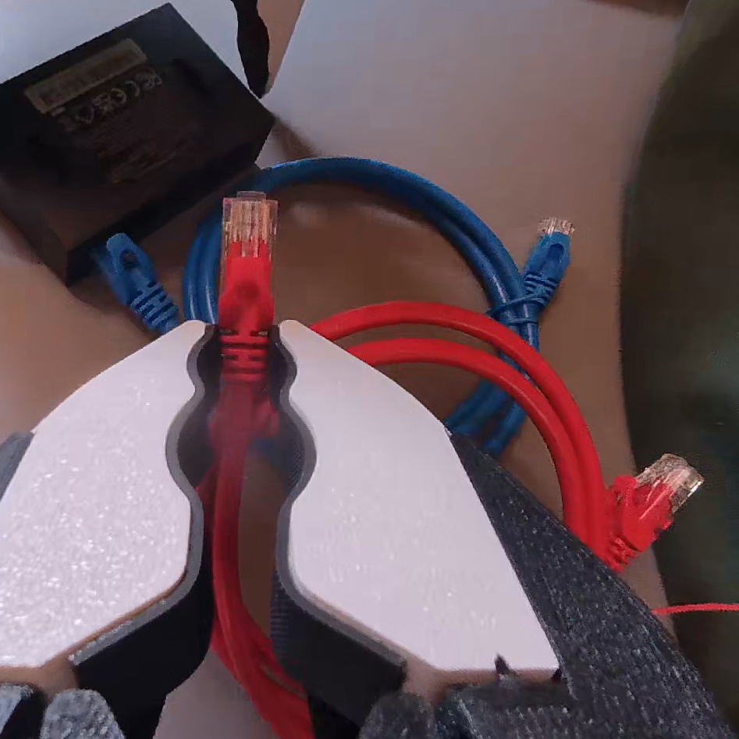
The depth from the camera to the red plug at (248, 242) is 13 centimeters.
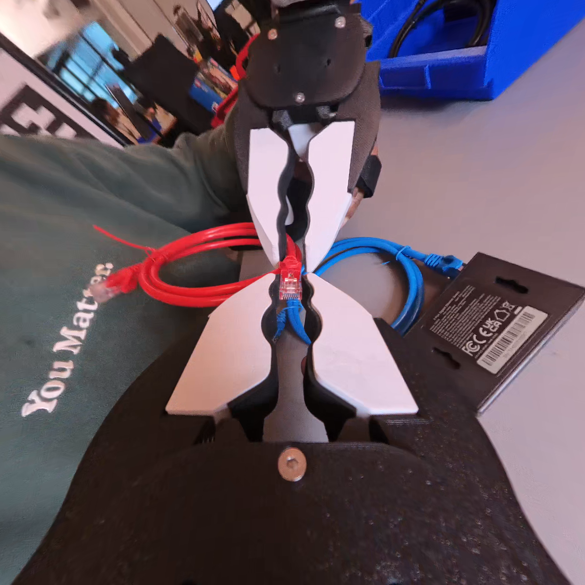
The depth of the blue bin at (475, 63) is 22 centimeters.
